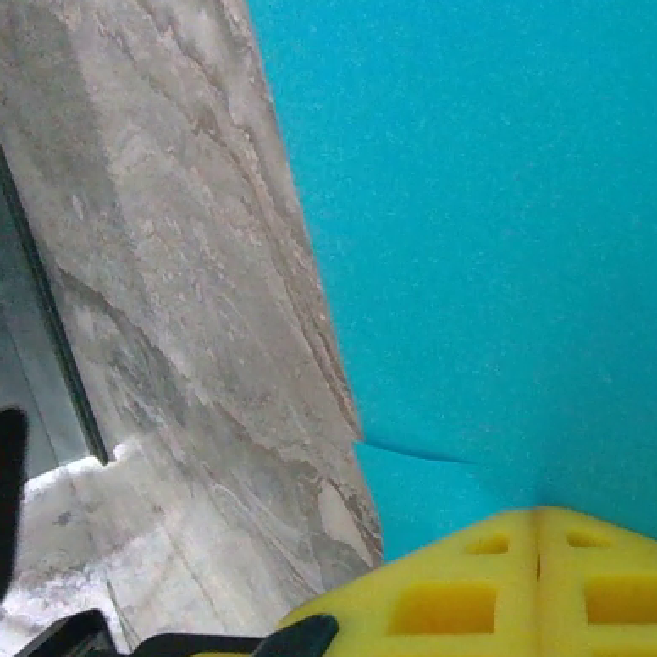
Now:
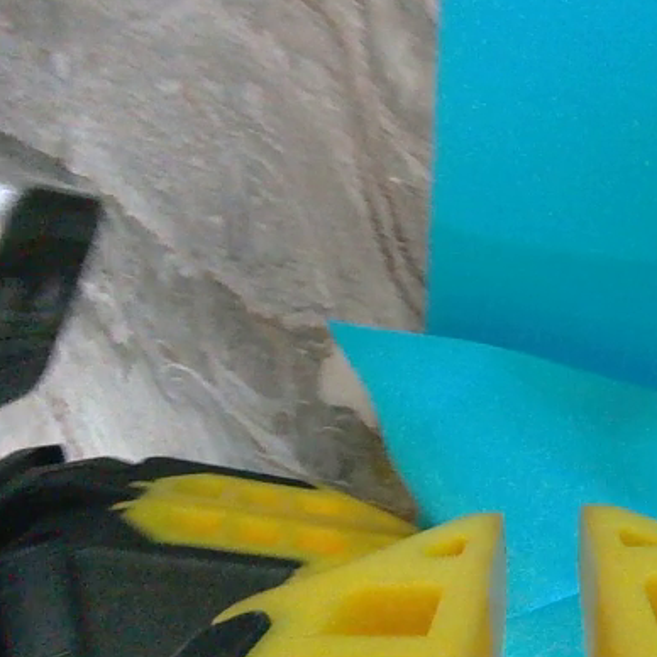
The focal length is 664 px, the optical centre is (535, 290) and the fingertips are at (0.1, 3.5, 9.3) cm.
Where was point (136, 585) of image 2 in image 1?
out of view
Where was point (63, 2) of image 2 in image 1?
[64, 151]
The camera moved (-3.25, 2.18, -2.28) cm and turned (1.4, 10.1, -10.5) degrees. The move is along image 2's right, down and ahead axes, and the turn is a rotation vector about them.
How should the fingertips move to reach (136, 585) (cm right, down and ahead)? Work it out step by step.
Match in image 1: out of view, so can't triangulate
Depth ≈ 10.8 cm
Right of the camera ≈ -6.6 cm
Down from the camera ≈ 4.9 cm
Offset = (right, down, depth) − fingertips = (-6.6, 4.9, 10.8) − (0.1, 3.5, 9.3) = (-6.7, 1.4, 1.5) cm
Between the fingers? no
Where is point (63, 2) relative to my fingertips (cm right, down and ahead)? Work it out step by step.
Match in image 1: (64, 151)
Lens distortion: small
Without the rotation = (64, 151) rotated by (-1.4, -10.1, 10.5) degrees = (-95, 40)
Disparity in x = -95 − 63 = -158 px
Pixels from centre = -95 − 535 = -630 px
Depth = (focal length × move right − pixels from centre × move ahead) / disparity = (664 × (-3.25) − (-630) × (-2.28)) / (-158) = (-2158 − 1436.4) / (-158) = -3594.4 / (-158) = 22.7 cm
Right of the camera ≈ -16.3 cm
Down from the camera ≈ -10.0 cm
Offset = (right, down, depth) − fingertips = (-16.3, -10.0, 22.7) − (0.1, 3.5, 9.3) = (-16.4, -13.5, 13.4) cm
Between the fingers? no
